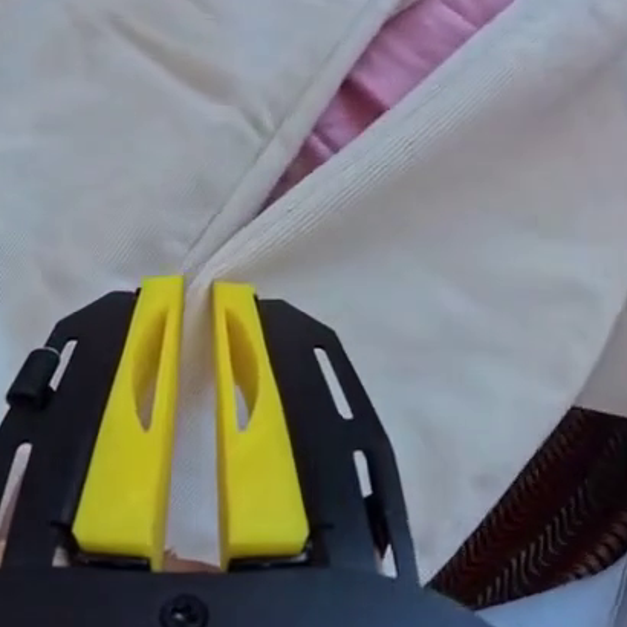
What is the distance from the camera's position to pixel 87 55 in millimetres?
190

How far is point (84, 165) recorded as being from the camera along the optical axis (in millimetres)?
187

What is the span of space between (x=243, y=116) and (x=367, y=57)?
90mm

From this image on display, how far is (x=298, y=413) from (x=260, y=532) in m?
0.026

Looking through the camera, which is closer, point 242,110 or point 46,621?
point 46,621

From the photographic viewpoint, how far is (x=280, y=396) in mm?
87

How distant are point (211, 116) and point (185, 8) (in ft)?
0.251

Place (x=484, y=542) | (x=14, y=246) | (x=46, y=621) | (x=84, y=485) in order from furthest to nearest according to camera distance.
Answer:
(x=484, y=542)
(x=14, y=246)
(x=84, y=485)
(x=46, y=621)

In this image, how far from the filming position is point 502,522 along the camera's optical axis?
1.577 feet

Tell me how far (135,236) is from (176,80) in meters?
0.086

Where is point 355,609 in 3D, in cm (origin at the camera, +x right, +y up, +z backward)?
(0.8, -4.0, -5.3)

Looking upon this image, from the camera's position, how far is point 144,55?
0.634 ft

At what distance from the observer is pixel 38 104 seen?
0.185m

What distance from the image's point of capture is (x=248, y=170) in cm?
19.5

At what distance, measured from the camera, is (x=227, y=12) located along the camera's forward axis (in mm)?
198

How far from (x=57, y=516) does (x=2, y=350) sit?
6.39 inches

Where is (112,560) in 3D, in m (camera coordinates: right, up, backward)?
(-0.029, -0.040, -0.057)

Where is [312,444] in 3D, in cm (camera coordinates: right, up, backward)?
(0.0, -2.4, -8.0)

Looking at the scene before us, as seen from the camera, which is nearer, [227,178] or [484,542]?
[227,178]

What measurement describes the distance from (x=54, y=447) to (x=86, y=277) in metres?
0.138

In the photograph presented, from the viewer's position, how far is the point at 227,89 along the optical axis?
194mm

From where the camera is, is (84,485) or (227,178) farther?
(227,178)

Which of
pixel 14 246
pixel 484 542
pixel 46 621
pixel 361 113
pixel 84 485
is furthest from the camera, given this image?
pixel 484 542
